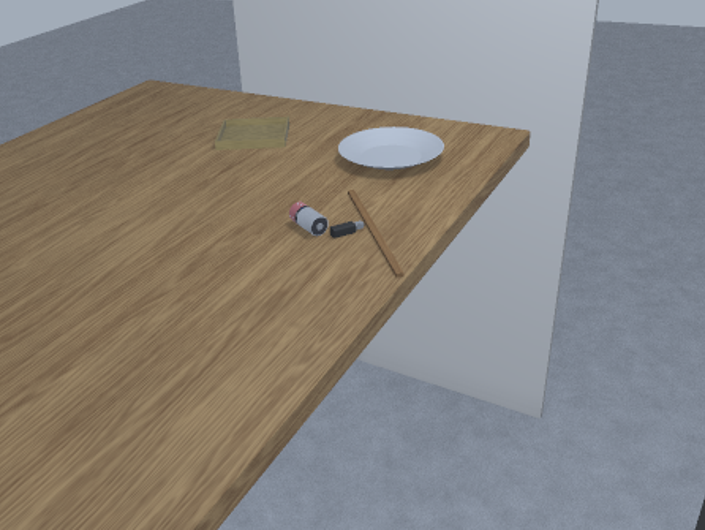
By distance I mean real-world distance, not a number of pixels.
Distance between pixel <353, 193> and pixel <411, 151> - 6.6 in
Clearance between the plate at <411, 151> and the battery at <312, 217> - 5.4 in
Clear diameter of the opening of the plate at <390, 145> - 5.9 in
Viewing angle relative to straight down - 58°
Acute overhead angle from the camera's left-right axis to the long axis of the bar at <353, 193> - 76°
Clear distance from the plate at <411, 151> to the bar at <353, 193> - 2.0 in
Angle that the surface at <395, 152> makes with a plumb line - 89°
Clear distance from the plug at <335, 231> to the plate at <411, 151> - 5.5 in
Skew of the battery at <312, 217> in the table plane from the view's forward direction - 35°
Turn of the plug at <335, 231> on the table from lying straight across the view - 27°
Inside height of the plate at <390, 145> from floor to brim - 0.7 in
